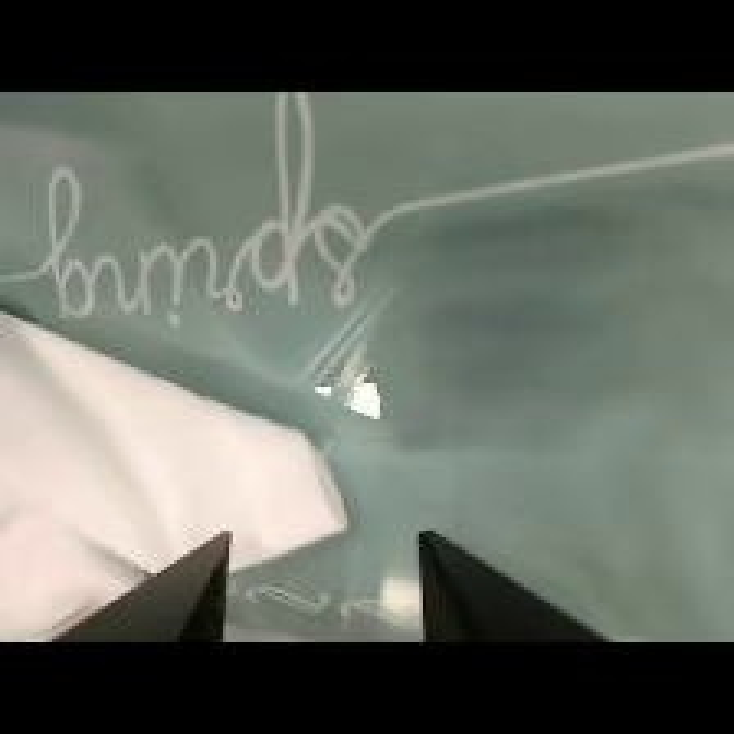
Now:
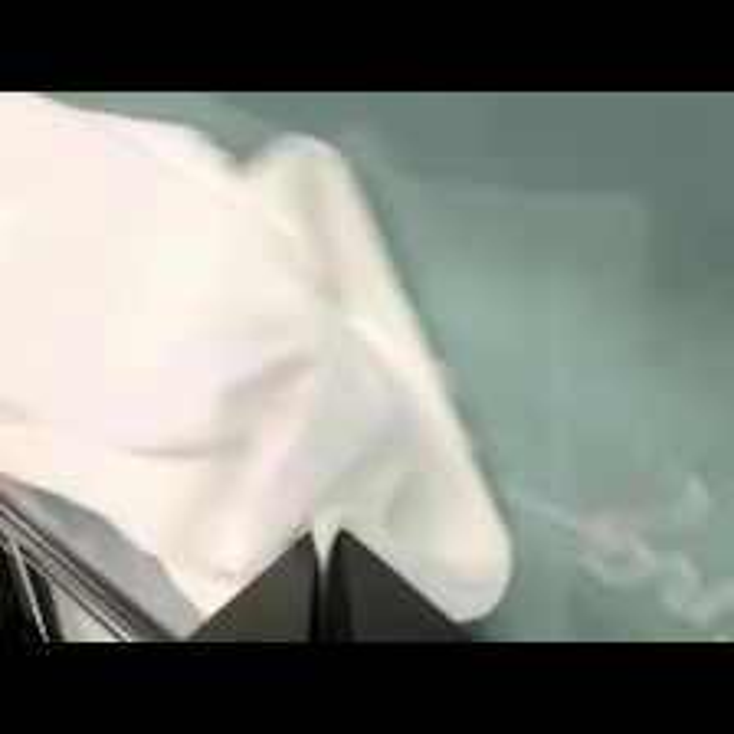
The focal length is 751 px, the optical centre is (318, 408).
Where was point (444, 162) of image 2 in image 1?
out of view
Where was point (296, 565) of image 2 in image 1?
on the gripper
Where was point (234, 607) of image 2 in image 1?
on the gripper
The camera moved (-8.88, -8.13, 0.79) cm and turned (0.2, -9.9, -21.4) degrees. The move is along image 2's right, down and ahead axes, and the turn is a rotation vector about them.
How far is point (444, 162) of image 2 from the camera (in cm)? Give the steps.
Same point in image 1: out of view, so can't triangulate
Depth by eye ≈ 19.1 cm
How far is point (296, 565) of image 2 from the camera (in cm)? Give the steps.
Same point in image 1: it moves with the camera, so can't triangulate
Depth by eye ≈ 16.8 cm
